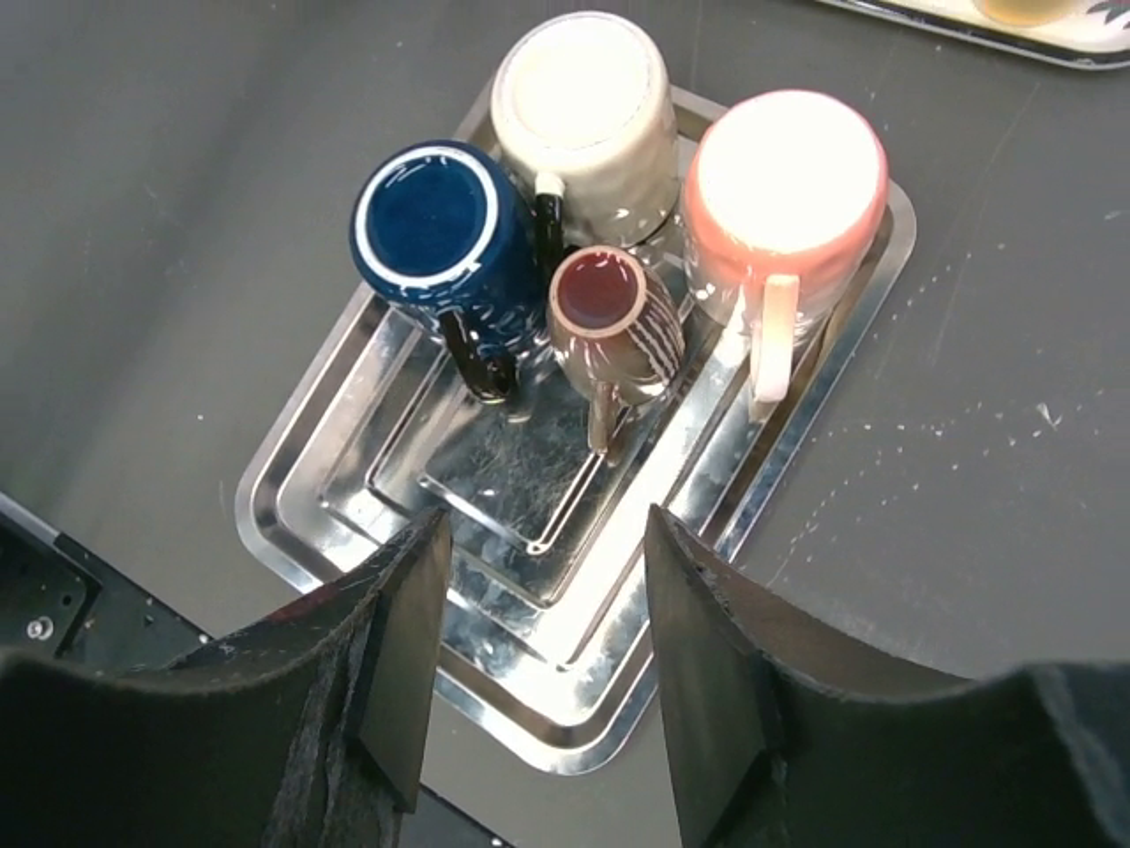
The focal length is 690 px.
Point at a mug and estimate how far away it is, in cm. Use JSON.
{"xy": [786, 177], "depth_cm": 28.2}
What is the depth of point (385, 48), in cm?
44.4
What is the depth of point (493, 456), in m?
0.38
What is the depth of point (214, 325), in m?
0.44
